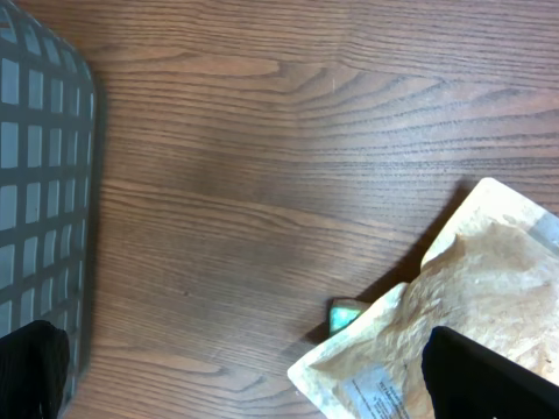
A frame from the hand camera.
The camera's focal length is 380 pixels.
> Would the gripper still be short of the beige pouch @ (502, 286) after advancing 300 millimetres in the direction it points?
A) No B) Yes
A)
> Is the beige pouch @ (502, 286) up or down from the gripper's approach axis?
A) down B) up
A)
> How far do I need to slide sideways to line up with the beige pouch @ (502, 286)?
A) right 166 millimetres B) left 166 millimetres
A)
